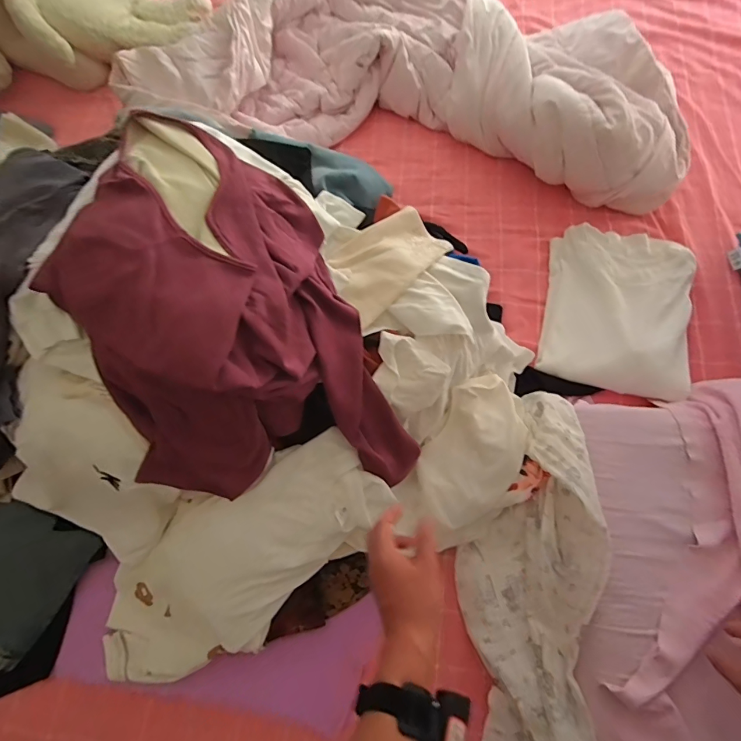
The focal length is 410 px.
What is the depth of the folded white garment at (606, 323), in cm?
75.6
